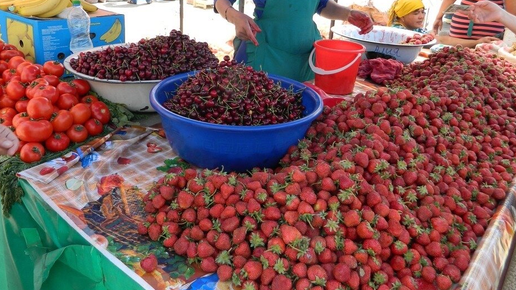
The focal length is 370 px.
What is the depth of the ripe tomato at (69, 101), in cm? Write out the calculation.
Opposite edges: (57, 102), (78, 101)
True size ≈ 10.3 cm
Size in the image = √((78 - 57)² + (102 - 101)²) = 21 px
Depth = focal length · true size / size in the image = 370 · 10.3 / 21 = 181.5 cm
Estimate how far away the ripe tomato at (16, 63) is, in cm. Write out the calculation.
Opposite edges: (8, 67), (22, 56)
True size ≈ 9.6 cm
Size in the image = √((22 - 8)² + (67 - 56)²) = 18 px
Depth = focal length · true size / size in the image = 370 · 9.6 / 18 = 197.3 cm
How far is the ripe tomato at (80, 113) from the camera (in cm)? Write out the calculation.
Opposite edges: (69, 111), (91, 111)
True size ≈ 10.2 cm
Size in the image = 91 - 69 = 22 px
Depth = focal length · true size / size in the image = 370 · 10.2 / 22 = 171.5 cm
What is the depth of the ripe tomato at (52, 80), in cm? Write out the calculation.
Opposite edges: (42, 76), (59, 82)
True size ≈ 9.3 cm
Size in the image = √((59 - 42)² + (82 - 76)²) = 18 px
Depth = focal length · true size / size in the image = 370 · 9.3 / 18 = 191.2 cm
